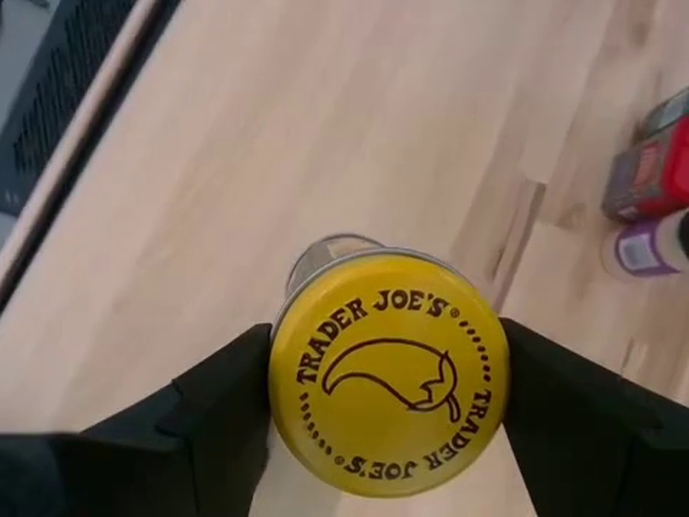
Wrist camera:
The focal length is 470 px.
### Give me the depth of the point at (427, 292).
8.5 cm.

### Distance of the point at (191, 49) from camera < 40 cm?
Yes.

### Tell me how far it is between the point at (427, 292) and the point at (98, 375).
21.1 cm.

